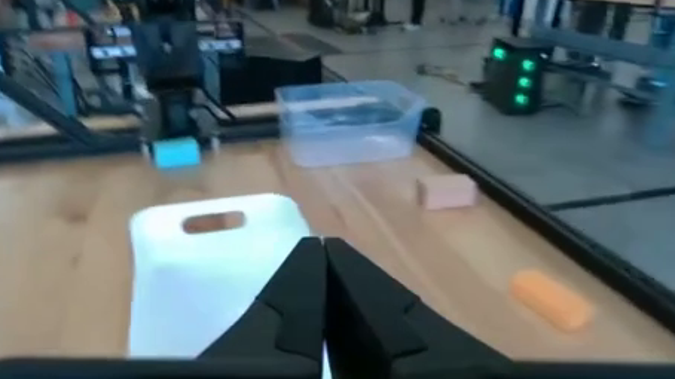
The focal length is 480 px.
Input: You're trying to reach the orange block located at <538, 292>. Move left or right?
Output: Confirmed: right.
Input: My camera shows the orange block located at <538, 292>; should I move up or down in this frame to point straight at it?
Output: Down, in the image.
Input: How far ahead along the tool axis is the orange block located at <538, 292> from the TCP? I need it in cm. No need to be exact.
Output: 26 cm more.
